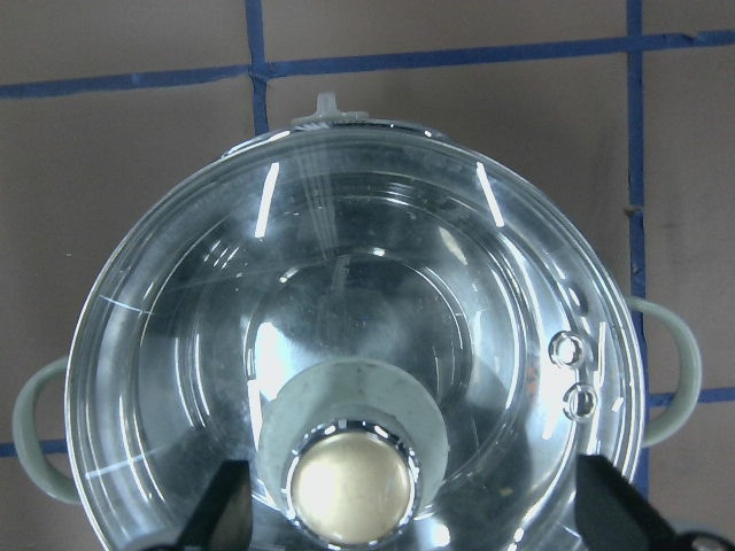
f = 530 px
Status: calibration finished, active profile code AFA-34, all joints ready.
Depth-wise, the surface at (x=393, y=411) or the surface at (x=572, y=108): which comes first?
surface at (x=393, y=411)
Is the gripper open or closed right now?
Open
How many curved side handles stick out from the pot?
Two
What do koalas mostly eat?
Koalas mostly eat eucalyptus leaves.
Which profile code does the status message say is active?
The active profile code is AFA-34.
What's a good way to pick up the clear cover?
Grip its central knob and lift straight up
How far back from the lens is the surface at (x=39, y=460)? Answer in millimeters. Just the number.
237
Are the camera and the beige knob at (x=350, y=489) more than 77 millimeters apart? Answer yes or no.
Yes
i need the depth for the surface at (x=705, y=352)
Answer in millimeters. Just the number.
364
